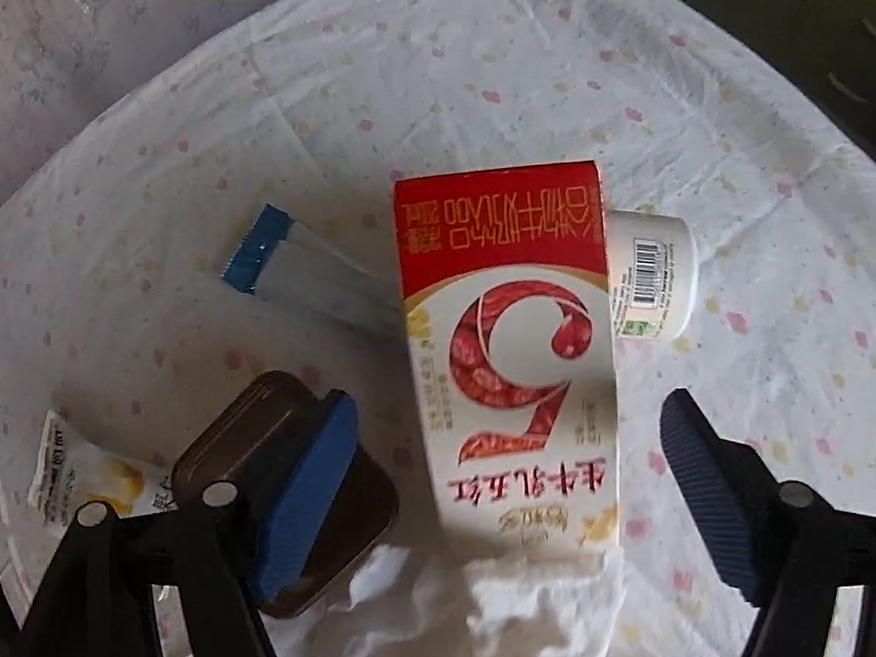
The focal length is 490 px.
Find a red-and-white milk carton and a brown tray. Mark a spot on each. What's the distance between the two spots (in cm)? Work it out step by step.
Red-and-white milk carton: pixel (514, 342), depth ≈ 11.7 cm
Brown tray: pixel (355, 508), depth ≈ 13.3 cm
Difference in the image plane ≈ 7.5 cm
Depth difference = 13.3 - 11.7 = 1.6 cm
Total distance = √(difference in the image plane² + depth difference²) = √(7.5² + 1.6²) = 7.7 cm
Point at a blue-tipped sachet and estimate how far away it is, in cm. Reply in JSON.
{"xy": [302, 271], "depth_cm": 17.6}
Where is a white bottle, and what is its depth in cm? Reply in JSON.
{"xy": [652, 275], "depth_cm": 15.1}
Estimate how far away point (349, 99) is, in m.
0.24
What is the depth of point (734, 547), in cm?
6.8
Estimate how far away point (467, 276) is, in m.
0.12
